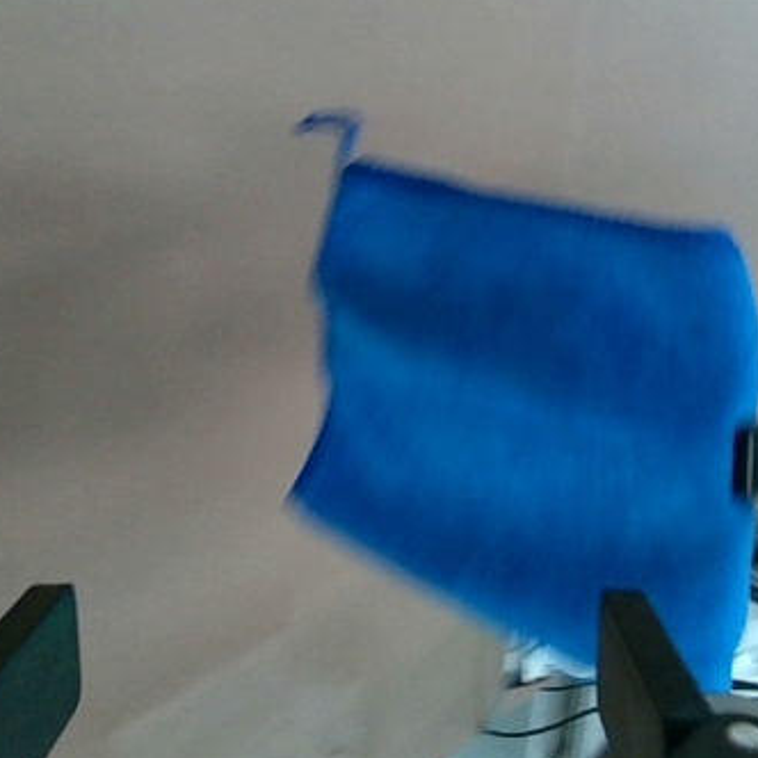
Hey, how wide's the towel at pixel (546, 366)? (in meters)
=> Something like 0.143 meters.
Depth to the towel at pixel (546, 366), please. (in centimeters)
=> Around 30.0 centimeters.
